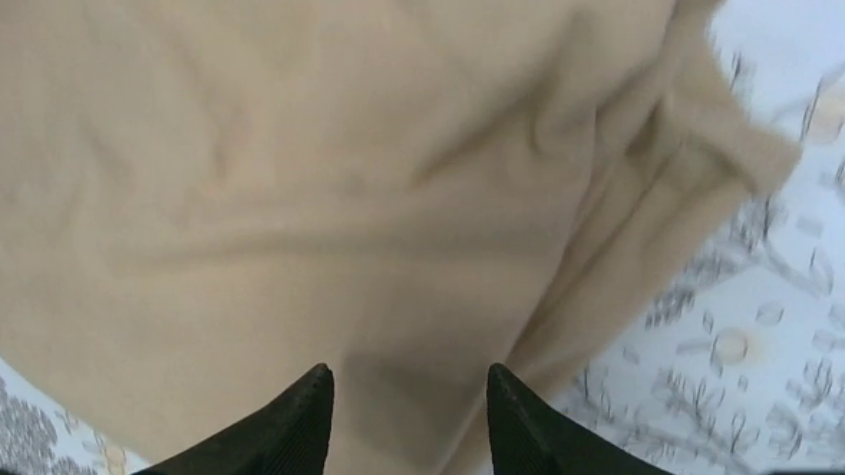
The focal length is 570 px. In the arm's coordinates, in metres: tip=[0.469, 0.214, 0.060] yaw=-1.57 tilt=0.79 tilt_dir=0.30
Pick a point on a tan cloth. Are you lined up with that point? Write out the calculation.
Tan cloth: at (408, 171)
Going straight down, the gripper lands at: (424, 363)
Gap right in the picture ≈ -0.003 m
Gap up in the picture ≈ 0.054 m
Picture right, in the arm's axes = (cos(yaw), sin(yaw)) = (cos(-1.57), sin(-1.57)) = (0.001, -1.000)
Picture up, in the arm's axes = (-sin(yaw), cos(yaw)) = (1.000, 0.001)
Move = gap right * picture right + gap up * picture up = -0.003 * (0.001, -1.000) + 0.054 * (1.000, 0.001) = (0.054, 0.003) m
New position = tip + move = (0.469, 0.214) + (0.054, 0.003) = (0.523, 0.217) m
Length of the move = sqrt(0.054^2 + 0.003^2) = 0.054 m
Lined up (within 0.02 m)? 0.054 >= 0.02, so no
